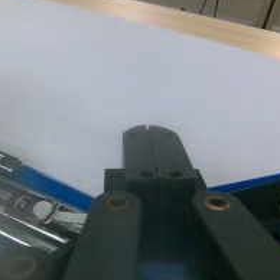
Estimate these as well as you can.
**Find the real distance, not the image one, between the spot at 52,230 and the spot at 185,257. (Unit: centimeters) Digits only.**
6.6

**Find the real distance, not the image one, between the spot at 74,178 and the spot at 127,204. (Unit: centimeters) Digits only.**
11.4

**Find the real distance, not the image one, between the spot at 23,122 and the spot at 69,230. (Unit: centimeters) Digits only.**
10.9

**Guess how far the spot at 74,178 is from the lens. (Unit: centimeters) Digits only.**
17.7

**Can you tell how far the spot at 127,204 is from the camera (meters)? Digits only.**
0.069

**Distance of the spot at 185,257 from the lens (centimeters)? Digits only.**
7.9

